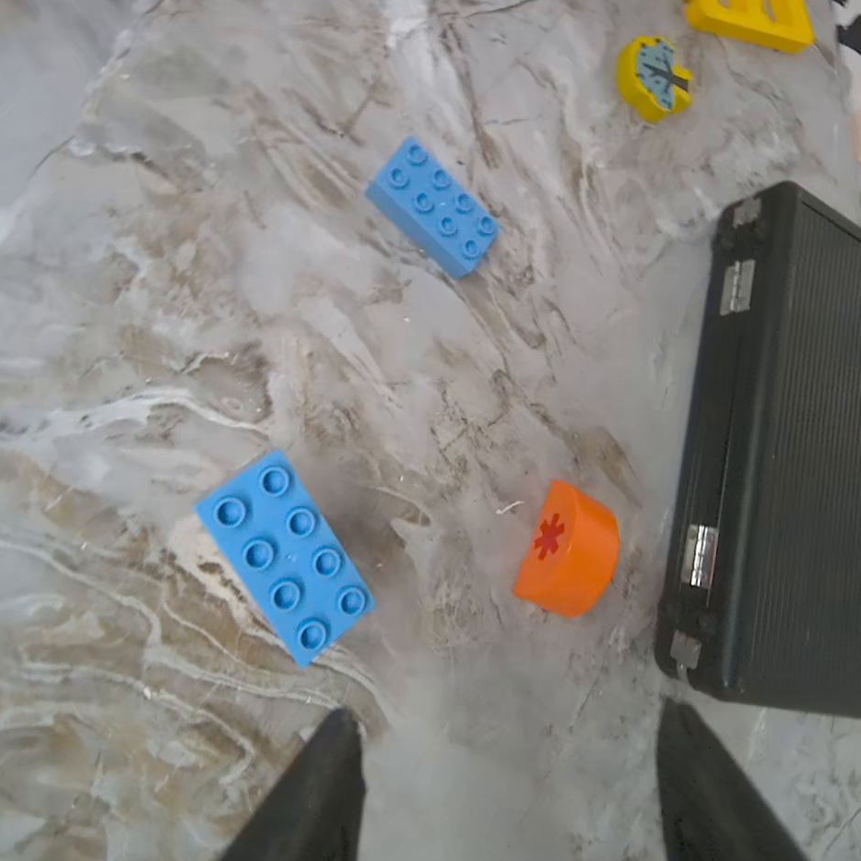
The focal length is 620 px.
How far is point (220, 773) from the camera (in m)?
0.264
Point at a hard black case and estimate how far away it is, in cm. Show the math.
Pixel: (802, 597)
Endpoints: (791, 708), (851, 221)
Apparent size = sqrt((851 - 791)^2 + (708 - 221)^2) = 491 px
Actual size: about 28.9 cm
Depth = focal length * actual size / apparent size = 620 * 28.9 / 491 = 36.5 cm
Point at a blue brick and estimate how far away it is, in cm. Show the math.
Pixel: (267, 528)
Endpoints: (235, 477), (340, 635)
Apparent size = sqrt((340 - 235)^2 + (635 - 477)^2) = 190 px
Actual size: about 6.3 cm
Depth = focal length * actual size / apparent size = 620 * 6.3 / 190 = 20.6 cm
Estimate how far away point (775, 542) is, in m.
0.358
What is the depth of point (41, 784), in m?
0.234
